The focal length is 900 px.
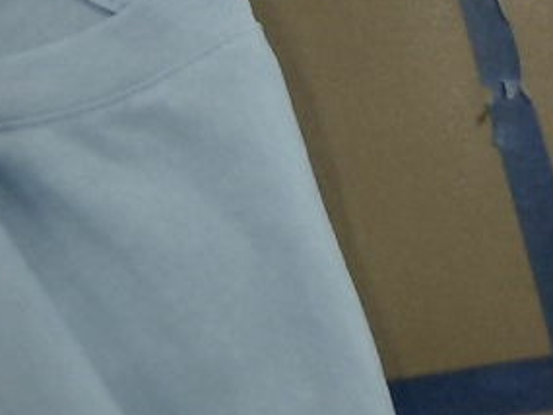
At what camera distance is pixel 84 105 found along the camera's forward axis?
190mm

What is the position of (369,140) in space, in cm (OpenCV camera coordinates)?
(2.0, -1.4, 18.7)

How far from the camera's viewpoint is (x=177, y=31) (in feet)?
0.625

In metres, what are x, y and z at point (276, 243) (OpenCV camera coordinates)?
(0.000, 0.007, 0.179)

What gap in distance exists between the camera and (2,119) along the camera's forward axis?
18.9 centimetres

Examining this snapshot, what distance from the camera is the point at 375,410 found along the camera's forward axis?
0.554 ft

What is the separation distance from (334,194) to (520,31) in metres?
0.056

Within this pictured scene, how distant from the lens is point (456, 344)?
0.174 m

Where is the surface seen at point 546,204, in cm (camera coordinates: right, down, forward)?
(5.5, -0.1, 18.2)

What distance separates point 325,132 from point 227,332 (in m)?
0.046

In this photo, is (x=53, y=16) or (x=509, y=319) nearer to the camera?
(x=509, y=319)

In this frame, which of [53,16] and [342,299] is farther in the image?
[53,16]

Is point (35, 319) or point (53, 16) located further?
point (53, 16)

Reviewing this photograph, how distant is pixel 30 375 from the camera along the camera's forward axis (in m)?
0.163

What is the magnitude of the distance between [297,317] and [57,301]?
0.152 ft

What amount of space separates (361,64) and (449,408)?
7.3cm

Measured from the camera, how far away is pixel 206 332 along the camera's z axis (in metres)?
0.174

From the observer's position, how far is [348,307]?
6.87 inches

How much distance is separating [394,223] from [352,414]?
0.125ft

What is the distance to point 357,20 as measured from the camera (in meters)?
0.196

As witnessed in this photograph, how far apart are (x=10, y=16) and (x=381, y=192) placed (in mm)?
90
